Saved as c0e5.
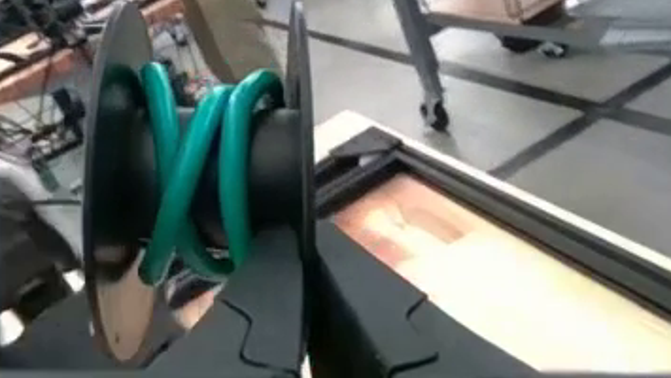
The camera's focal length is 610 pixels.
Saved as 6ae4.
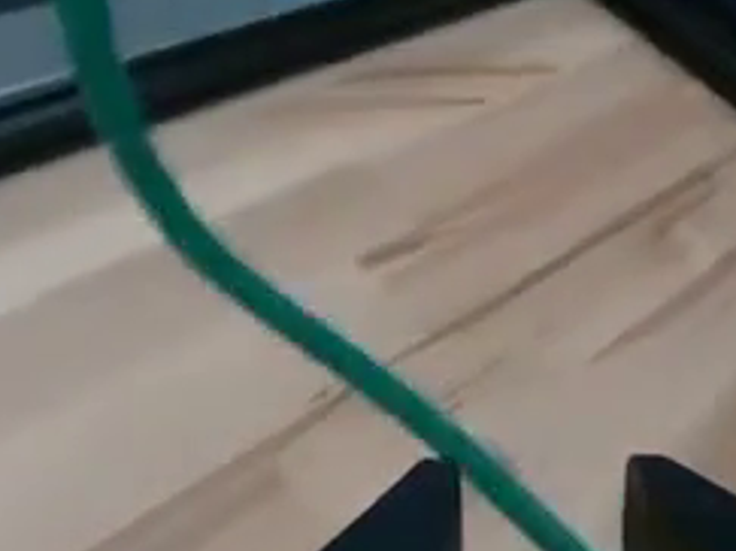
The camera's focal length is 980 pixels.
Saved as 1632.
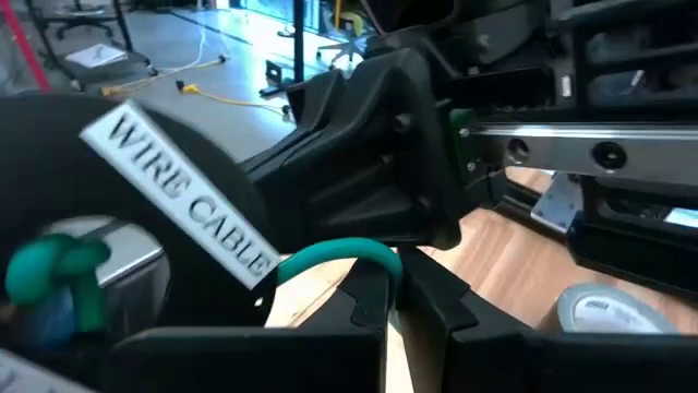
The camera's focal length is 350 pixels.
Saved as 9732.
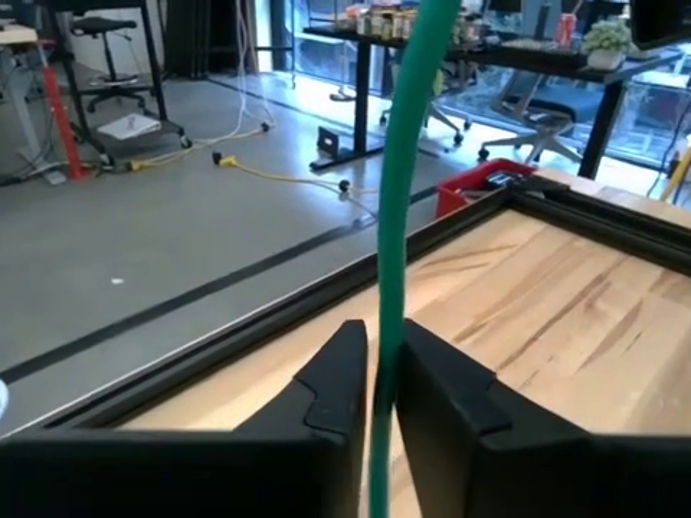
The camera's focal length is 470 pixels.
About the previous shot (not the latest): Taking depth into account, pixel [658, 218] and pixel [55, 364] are 13 cm apart.
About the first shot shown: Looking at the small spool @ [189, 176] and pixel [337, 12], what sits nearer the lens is the small spool @ [189, 176].
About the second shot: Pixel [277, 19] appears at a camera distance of 44 cm.
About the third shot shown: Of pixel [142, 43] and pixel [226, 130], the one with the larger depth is pixel [142, 43].
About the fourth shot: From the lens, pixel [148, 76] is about 412 cm away.
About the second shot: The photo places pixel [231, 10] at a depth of 195 cm.
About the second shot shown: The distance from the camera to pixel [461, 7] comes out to 52 cm.
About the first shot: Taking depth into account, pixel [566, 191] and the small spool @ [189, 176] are 184 cm apart.
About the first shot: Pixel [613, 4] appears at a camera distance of 157 cm.
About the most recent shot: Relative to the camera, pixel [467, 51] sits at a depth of 201 cm.
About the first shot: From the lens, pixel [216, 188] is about 11 cm away.
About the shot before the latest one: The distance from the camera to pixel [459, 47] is 11 cm.
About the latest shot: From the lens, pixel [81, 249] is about 206 cm away.
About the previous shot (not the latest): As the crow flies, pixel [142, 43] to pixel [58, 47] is 81 cm.
